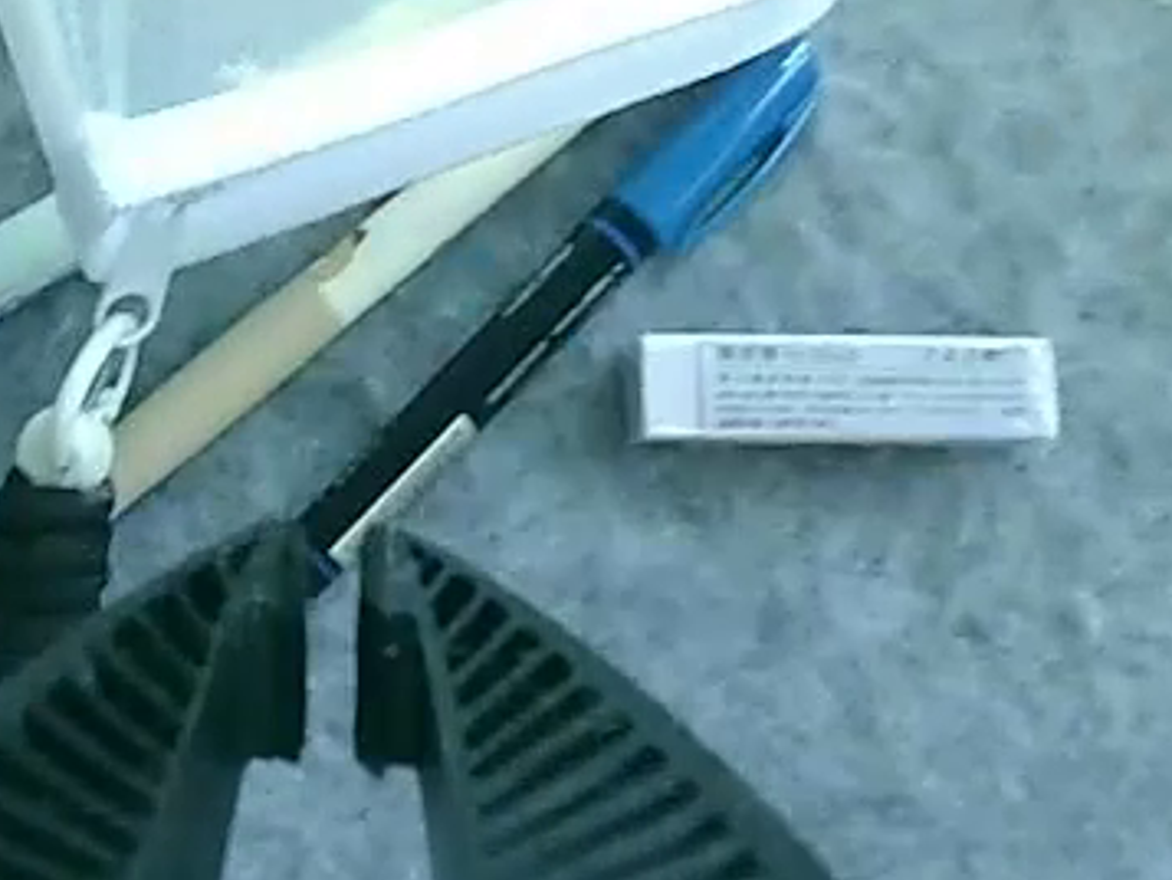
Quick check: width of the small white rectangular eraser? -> 1.5 cm
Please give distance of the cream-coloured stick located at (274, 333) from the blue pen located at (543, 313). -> 4.0 cm
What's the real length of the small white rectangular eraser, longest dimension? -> 6.0 cm
